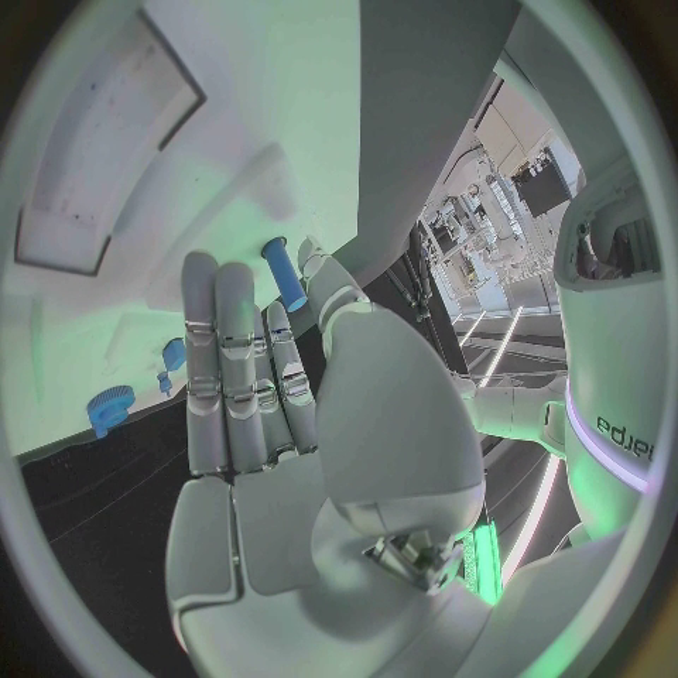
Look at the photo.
Pixel [377, 150] or pixel [209, 195], which one's closer?
A: pixel [377, 150]
B: pixel [209, 195]
B: pixel [209, 195]
which of pixel [366, 274] and the blue peg at [283, 273] does the camera see from farther away
A: pixel [366, 274]
B: the blue peg at [283, 273]
A: pixel [366, 274]
Give me the depth of pixel [394, 132].
A: 0.11 meters
B: 0.07 meters
A: 0.11 meters
distance from camera to pixel [456, 192]?
A: 1.82 meters
B: 3.39 meters
C: 0.53 meters
D: 0.98 meters
A: 1.82 meters
Which has the lower depth value, pixel [178, 300] or pixel [444, 245]?
A: pixel [178, 300]
B: pixel [444, 245]
A: pixel [178, 300]
Give the 3D distance separating the blue peg at [283, 273] and pixel [394, 132].
A: 0.12 meters
B: 0.07 meters
C: 0.02 meters
D: 0.04 meters
A: 0.12 meters
